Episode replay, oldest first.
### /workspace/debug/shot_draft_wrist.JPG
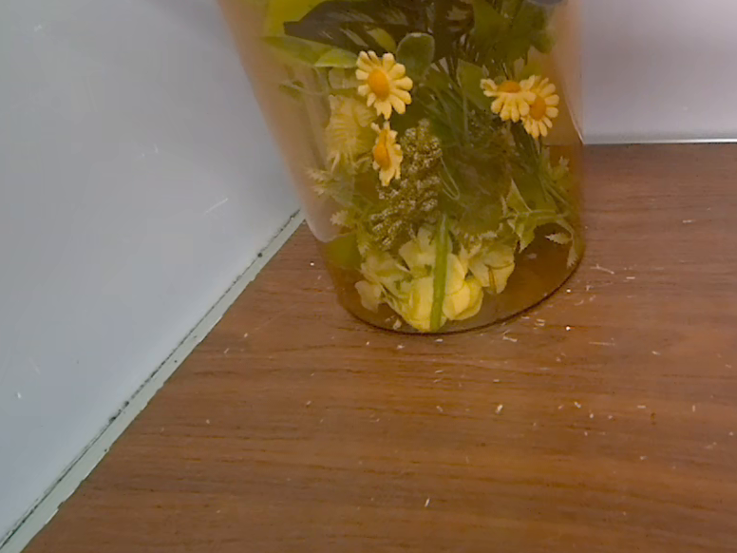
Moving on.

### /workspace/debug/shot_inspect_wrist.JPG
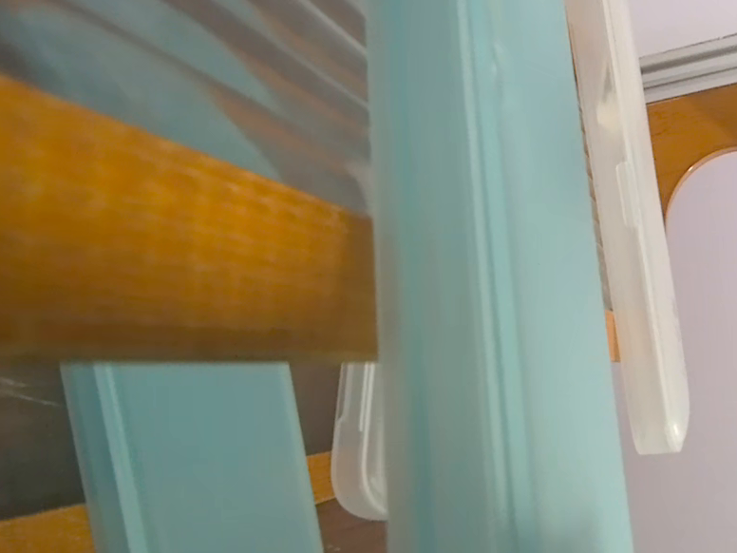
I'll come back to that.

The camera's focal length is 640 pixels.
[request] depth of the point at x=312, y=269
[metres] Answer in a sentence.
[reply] The point at x=312, y=269 lies at roughly 0.083 m from the camera.
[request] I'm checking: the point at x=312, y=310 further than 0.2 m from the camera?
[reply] no
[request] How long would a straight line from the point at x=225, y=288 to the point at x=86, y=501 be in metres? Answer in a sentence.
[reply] Taking depth into account, the point at x=225, y=288 and the point at x=86, y=501 are 0.169 m apart.
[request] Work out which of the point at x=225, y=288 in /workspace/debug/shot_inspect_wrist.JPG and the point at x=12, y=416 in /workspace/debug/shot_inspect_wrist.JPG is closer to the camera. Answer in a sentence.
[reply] Measured from the camera, the closer of the point at x=225, y=288 in /workspace/debug/shot_inspect_wrist.JPG and the point at x=12, y=416 in /workspace/debug/shot_inspect_wrist.JPG is the point at x=225, y=288 in /workspace/debug/shot_inspect_wrist.JPG.
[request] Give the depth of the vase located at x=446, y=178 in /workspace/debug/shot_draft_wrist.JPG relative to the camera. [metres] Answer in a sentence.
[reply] Measured from the camera, the vase located at x=446, y=178 in /workspace/debug/shot_draft_wrist.JPG is 0.284 m away.
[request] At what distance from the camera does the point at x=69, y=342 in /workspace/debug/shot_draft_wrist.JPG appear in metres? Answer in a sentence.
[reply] Relative to the camera, the point at x=69, y=342 in /workspace/debug/shot_draft_wrist.JPG sits at a depth of 0.362 m.
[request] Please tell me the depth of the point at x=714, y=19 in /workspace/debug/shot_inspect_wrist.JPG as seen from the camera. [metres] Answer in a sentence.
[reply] The point at x=714, y=19 in /workspace/debug/shot_inspect_wrist.JPG sits 0.550 m from the camera.
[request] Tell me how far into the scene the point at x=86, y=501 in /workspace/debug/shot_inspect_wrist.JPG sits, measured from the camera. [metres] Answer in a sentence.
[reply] The camera's distance to the point at x=86, y=501 in /workspace/debug/shot_inspect_wrist.JPG comes out to 0.220 m.
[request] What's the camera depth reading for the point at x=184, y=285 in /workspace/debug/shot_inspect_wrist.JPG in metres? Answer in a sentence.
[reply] The point at x=184, y=285 in /workspace/debug/shot_inspect_wrist.JPG has a depth from the camera of 0.070 m.
